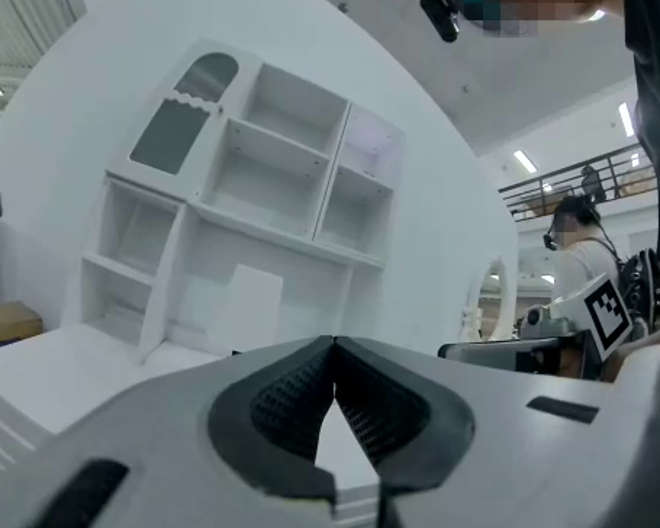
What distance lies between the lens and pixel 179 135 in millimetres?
522

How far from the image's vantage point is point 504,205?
1.65 metres

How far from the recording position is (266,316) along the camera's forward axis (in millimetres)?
472

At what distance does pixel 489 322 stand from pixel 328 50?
89.86 inches

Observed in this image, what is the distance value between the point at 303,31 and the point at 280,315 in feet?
5.49

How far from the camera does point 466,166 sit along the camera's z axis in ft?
4.69

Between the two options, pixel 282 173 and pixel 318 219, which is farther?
pixel 282 173

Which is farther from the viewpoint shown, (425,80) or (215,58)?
(425,80)

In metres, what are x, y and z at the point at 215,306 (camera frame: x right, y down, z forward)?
(-0.441, 0.175, 0.800)

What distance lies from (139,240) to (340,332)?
901 millimetres

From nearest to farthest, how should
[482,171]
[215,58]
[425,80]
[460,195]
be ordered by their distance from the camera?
[215,58] → [460,195] → [482,171] → [425,80]

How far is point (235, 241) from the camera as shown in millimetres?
829

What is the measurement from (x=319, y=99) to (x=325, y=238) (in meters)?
0.62

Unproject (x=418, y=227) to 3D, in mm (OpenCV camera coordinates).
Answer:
(502, -201, 1174)

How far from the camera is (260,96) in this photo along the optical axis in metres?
0.80

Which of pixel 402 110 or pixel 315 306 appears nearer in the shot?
pixel 315 306

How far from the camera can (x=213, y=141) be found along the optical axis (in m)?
0.56

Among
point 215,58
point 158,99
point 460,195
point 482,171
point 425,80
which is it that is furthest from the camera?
point 425,80

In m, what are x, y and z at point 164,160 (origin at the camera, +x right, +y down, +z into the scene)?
(-0.494, -0.291, 0.511)

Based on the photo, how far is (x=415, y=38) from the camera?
2.67 m

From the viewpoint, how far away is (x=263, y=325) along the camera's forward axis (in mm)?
463

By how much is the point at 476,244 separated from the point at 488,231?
22.5 cm

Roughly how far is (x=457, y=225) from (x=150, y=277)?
1.61 meters
